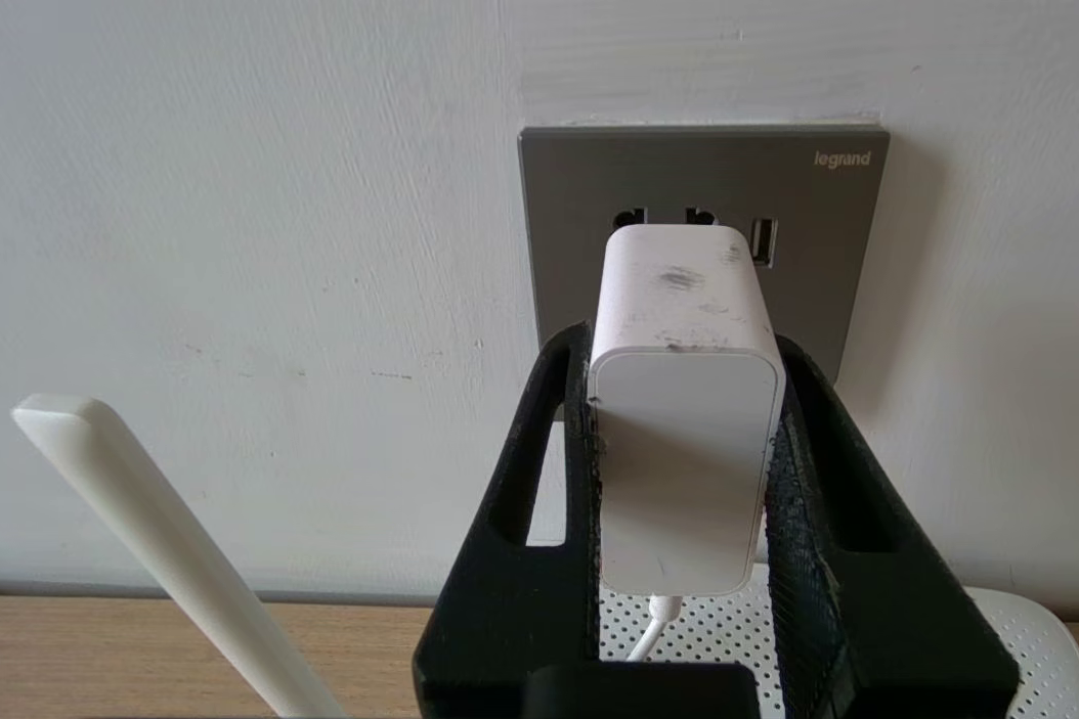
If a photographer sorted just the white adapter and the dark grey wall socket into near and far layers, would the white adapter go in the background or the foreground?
The foreground.

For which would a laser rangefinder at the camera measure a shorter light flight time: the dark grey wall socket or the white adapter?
The white adapter.

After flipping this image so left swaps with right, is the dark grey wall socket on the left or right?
Left.

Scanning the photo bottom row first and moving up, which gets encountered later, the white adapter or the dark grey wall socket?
The dark grey wall socket.

